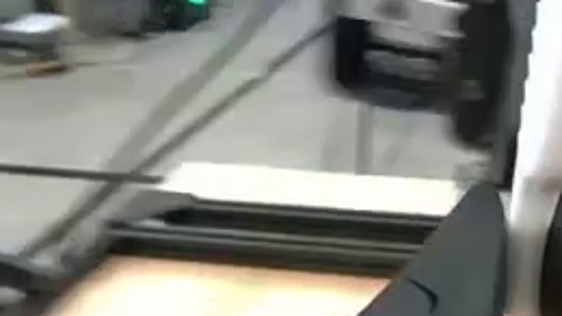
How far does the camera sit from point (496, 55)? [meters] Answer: 0.156
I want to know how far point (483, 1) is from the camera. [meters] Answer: 0.154
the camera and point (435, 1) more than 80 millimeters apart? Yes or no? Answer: Yes
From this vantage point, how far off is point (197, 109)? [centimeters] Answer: 336.6
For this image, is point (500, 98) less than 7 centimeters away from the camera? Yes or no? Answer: No
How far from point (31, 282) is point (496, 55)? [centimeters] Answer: 47.1
